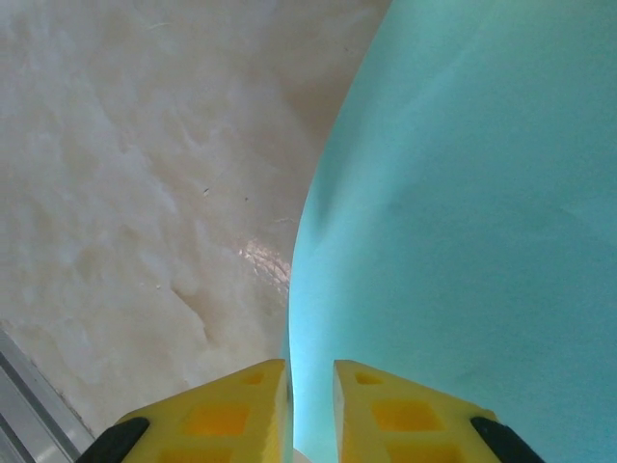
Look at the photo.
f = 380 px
depth at the point at (x=251, y=40) (centimetres) = 11.9
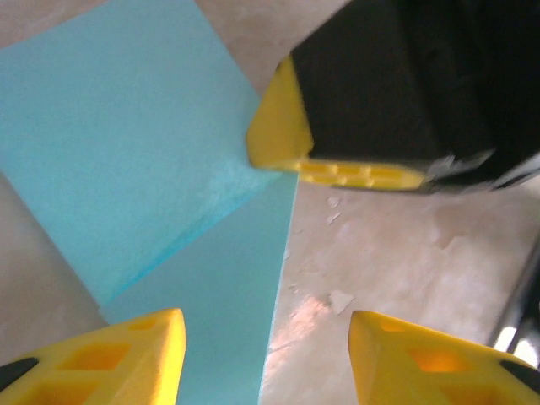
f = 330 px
depth at the point at (x=20, y=69) (centimetres) = 14.3
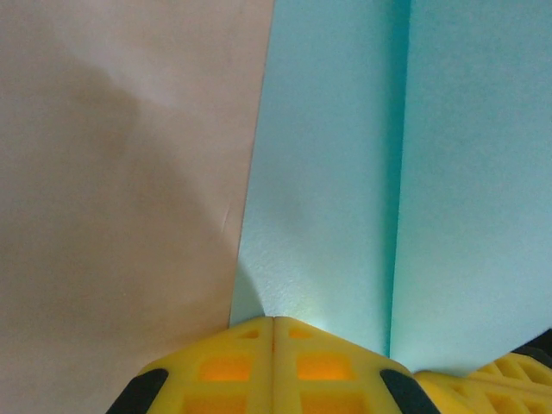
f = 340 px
depth at the point at (x=369, y=77) (centimetres) = 8.1
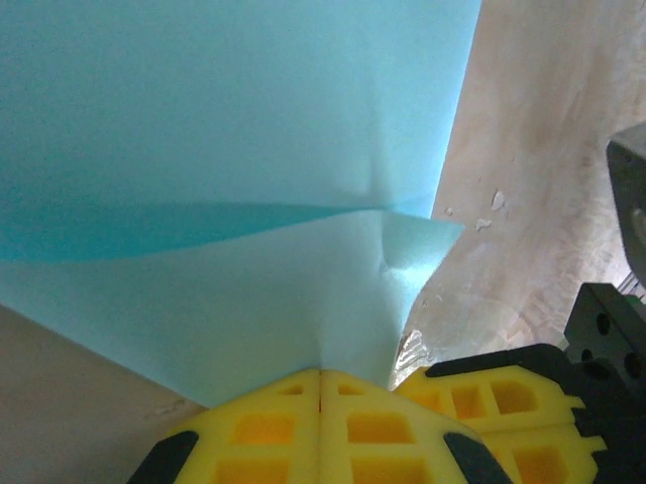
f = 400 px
depth at the point at (x=198, y=241) (centimetres) = 6.1
